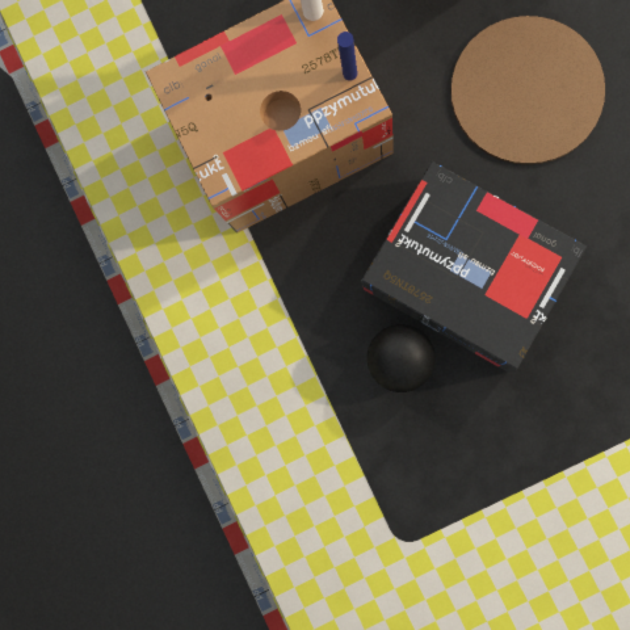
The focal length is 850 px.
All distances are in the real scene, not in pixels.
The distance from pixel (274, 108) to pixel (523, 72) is 0.161 m.
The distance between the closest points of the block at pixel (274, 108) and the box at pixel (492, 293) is 0.028 m.
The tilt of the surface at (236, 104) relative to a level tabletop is 0 deg.
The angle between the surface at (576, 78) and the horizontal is 0 deg.
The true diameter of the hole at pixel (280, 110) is 0.023 m.
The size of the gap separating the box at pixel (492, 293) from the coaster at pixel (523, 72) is 0.031 m.
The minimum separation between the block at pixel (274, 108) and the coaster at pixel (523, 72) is 0.045 m.
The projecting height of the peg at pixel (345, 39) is 0.044 m.
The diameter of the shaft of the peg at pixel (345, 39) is 0.008 m.
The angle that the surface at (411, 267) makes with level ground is 0 deg.
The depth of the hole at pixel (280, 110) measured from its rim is 0.012 m.
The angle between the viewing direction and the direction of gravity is 8 deg.
